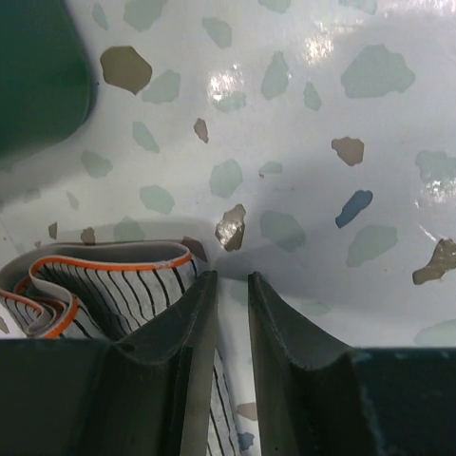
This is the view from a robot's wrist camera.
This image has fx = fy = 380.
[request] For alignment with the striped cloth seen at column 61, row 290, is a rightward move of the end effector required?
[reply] nope
